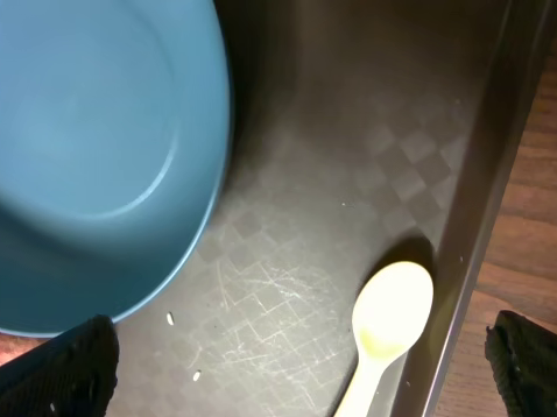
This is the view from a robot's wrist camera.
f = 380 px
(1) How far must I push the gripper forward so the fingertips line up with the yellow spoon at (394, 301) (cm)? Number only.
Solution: 6.7
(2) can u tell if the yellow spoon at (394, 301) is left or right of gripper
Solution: right
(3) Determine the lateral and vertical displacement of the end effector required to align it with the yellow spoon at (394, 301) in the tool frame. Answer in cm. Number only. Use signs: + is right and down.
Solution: [4.4, 3.9]
